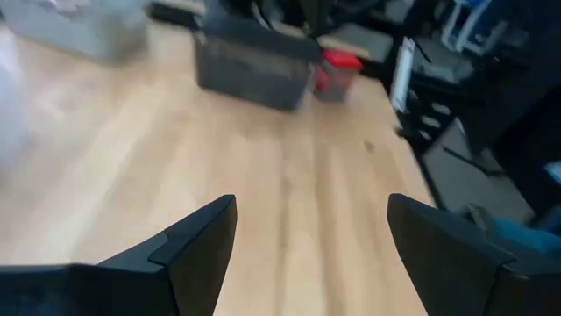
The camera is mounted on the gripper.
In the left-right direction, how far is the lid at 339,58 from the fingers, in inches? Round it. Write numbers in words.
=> right by three inches
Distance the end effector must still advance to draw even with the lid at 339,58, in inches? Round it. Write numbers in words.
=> seventeen inches
